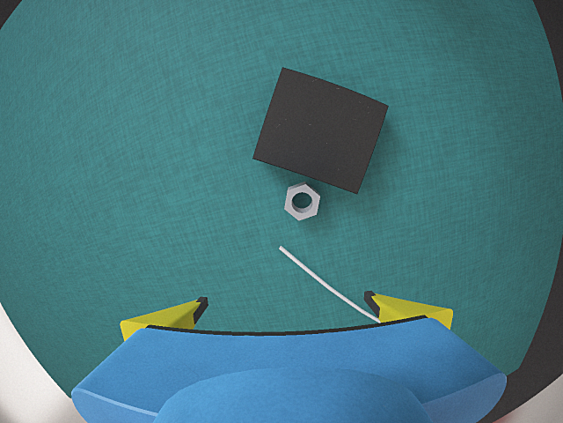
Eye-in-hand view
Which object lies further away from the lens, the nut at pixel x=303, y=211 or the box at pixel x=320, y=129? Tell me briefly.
That's the nut.

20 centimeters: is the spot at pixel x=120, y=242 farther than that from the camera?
Yes

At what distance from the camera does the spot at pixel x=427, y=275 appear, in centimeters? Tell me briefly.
Looks like 27.2 centimeters.

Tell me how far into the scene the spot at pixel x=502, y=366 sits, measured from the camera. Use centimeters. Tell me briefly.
Roughly 32.9 centimeters.

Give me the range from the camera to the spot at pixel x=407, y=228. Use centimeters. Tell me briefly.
That's 25.7 centimeters.

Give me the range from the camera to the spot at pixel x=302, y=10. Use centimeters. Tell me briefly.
The depth is 19.9 centimeters.

